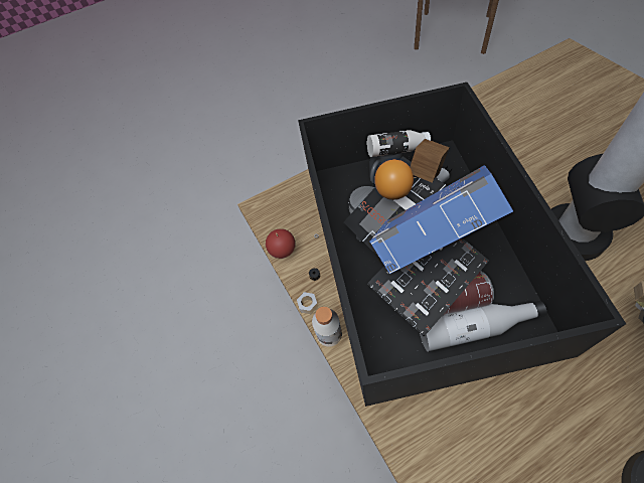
I'd like the distance from the camera to the bottle at (394,142).
(1) 18.3 centimeters
(2) 87.4 centimeters
(3) 8.4 centimeters
(4) 40.0 centimeters
Answer:
(2)
How far away does the point at (67,154) sit from the point where this was shot?
(1) 447.3 centimeters
(2) 155.3 centimeters
(3) 314.4 centimeters
(4) 221.0 centimeters
Answer:
(4)
Tell me how far into the scene the point at (330,192) sits, measured from the camera.
(1) 157.7 centimeters
(2) 99.8 centimeters
Answer:
(2)
What's the camera depth reading for the box at (441,219)?
(1) 60.1 centimeters
(2) 103.6 centimeters
(3) 34.9 centimeters
Answer:
(1)
Estimate the camera's range to the point at (157,70).
(1) 169.3 centimeters
(2) 255.0 centimeters
(3) 112.4 centimeters
(4) 74.6 centimeters
Answer:
(2)
Not the pixel distance, the real one: how far is the block at (428,160) from the box at (441,219)?
(1) 12.3 centimeters
(2) 24.1 centimeters
(3) 6.2 centimeters
(4) 47.4 centimeters
Answer:
(2)
Now find how far the point at (498,267) is from the bottle at (394,142).
(1) 21.1 centimeters
(2) 7.8 centimeters
(3) 12.8 centimeters
(4) 34.8 centimeters
Answer:
(4)
